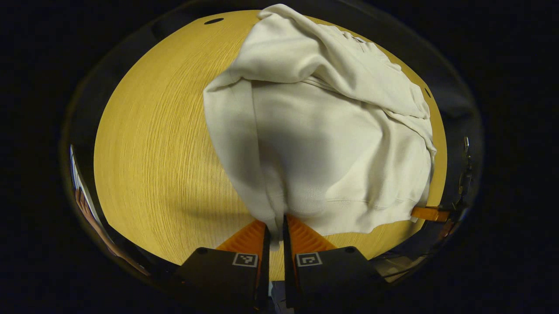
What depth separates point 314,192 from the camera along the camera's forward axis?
97mm

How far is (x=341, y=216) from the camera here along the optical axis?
0.355ft

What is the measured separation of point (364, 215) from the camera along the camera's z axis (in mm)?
110

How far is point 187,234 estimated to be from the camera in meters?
0.114

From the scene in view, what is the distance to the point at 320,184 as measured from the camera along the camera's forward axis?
0.316 feet

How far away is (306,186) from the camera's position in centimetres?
9.7
